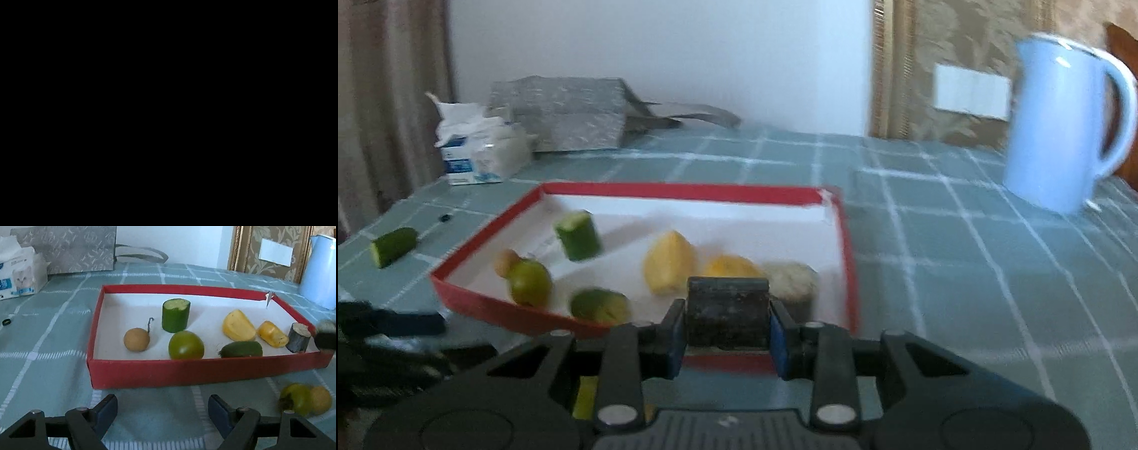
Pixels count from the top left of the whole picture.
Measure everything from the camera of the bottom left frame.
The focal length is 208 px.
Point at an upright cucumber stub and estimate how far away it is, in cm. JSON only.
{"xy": [175, 315], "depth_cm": 24.6}
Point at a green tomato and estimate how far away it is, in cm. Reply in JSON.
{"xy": [297, 398], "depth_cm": 15.1}
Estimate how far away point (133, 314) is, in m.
0.30
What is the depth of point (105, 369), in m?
0.16
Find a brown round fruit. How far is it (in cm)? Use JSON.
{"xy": [137, 339], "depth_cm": 20.9}
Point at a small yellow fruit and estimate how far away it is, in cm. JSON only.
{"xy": [320, 400], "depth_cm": 15.7}
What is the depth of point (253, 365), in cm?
19.2
